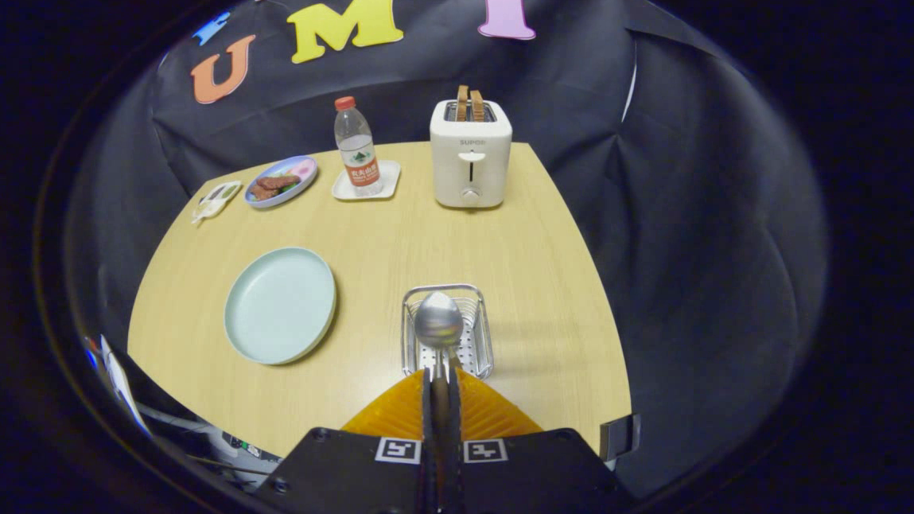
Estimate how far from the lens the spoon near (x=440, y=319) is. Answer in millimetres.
That's 174 mm.
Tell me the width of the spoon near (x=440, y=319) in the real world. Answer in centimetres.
Probably around 3.7 cm.
